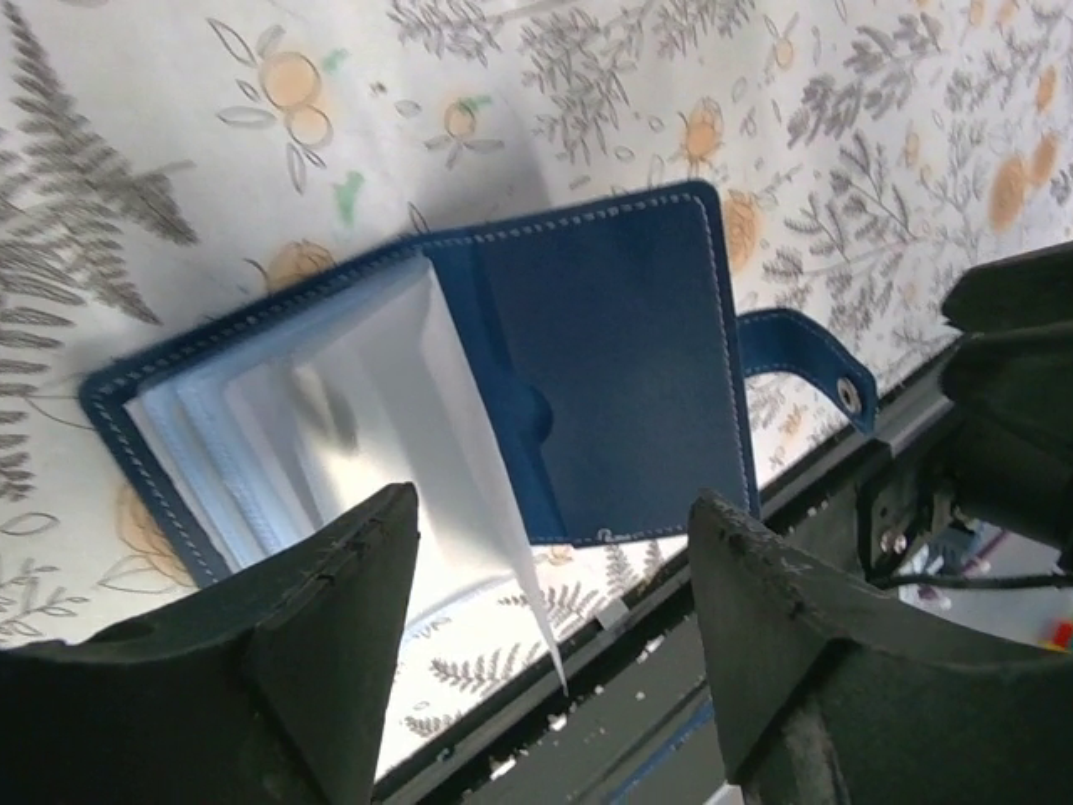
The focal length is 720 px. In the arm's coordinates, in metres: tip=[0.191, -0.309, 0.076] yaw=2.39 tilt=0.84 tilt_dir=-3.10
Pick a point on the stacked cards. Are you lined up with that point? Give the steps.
Stacked cards: pixel (295, 428)
Where the gripper would land if it went straight down: (431, 435)
Gap right in the picture: about -0.033 m
Gap up in the picture: about 0.009 m
Picture right, in the arm's axes = (cos(yaw), sin(yaw)) = (cos(2.39), sin(2.39)) = (-0.731, 0.683)
Picture up, in the arm's axes = (-sin(yaw), cos(yaw)) = (-0.683, -0.731)
Move = gap right * picture right + gap up * picture up = -0.033 * (-0.731, 0.683) + 0.009 * (-0.683, -0.731) = (0.018, -0.029) m
Target = tip + move = (0.191, -0.309) + (0.018, -0.029) = (0.209, -0.338) m
Length of the move = sqrt(0.018^2 + (-0.029)^2) = 0.034 m
Lined up (within 0.02 m)? 0.034 >= 0.02, so no
